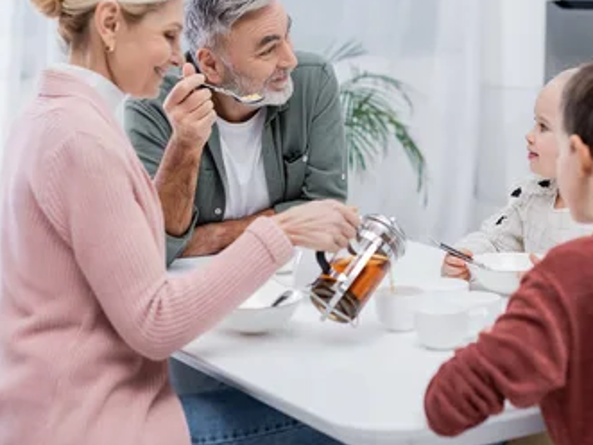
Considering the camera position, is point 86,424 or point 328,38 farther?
point 328,38

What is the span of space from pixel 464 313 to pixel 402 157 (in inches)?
122

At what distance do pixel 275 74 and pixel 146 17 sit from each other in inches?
28.5

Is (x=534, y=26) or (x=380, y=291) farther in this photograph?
(x=534, y=26)

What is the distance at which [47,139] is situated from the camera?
70.0 inches

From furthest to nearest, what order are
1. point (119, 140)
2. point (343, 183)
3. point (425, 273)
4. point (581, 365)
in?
point (343, 183) → point (425, 273) → point (119, 140) → point (581, 365)

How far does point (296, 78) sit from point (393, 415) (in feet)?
4.20

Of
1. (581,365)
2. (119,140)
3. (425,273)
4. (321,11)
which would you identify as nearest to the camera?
(581,365)

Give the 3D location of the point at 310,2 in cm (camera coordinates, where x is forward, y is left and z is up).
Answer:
(470, -5, 71)

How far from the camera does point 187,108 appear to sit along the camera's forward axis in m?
2.43

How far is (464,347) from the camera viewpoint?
5.55 ft

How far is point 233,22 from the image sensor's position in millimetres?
2623

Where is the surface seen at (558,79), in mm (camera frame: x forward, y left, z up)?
(2351, -427, 232)

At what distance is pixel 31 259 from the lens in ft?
5.87

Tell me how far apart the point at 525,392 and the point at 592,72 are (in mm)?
361

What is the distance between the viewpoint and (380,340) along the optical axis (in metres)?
1.89

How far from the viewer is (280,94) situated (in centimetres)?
265

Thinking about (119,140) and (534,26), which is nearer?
(119,140)

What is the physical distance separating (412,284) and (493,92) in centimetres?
296

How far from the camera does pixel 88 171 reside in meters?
1.75

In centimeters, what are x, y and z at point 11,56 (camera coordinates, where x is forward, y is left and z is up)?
(409, 80, 46)

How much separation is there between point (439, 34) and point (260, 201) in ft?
7.80

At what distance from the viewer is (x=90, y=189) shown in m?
1.74
